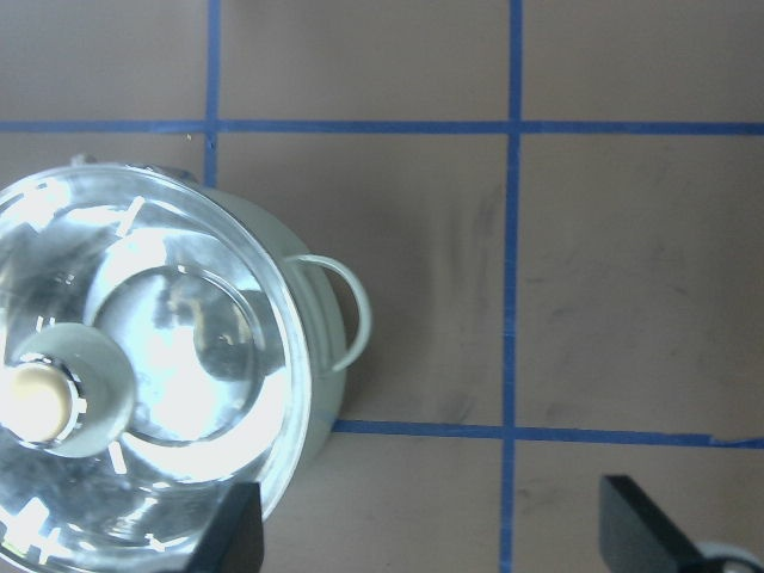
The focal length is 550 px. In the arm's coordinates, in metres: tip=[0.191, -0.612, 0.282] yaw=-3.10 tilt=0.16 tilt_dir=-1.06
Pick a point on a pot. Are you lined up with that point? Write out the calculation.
Pot: at (176, 351)
Spot straight below the gripper: (427, 378)
Error right in the picture ≈ -0.175 m
Error up in the picture ≈ 0.027 m
Picture right, in the arm's axes = (cos(yaw), sin(yaw)) = (cos(-3.10), sin(-3.10)) = (-0.999, -0.042)
Picture up, in the arm's axes = (-sin(yaw), cos(yaw)) = (0.042, -0.999)
Move = error right · picture right + error up · picture up = -0.175 · (-0.999, -0.042) + 0.027 · (0.042, -0.999) = (0.176, -0.020) m
Goal = tip + move = (0.191, -0.612) + (0.176, -0.020) = (0.367, -0.632) m
Distance to move = √(0.176² + (-0.020)²) = 0.177 m
Lined up (within 0.02 m)? 0.177 ≥ 0.02, so no
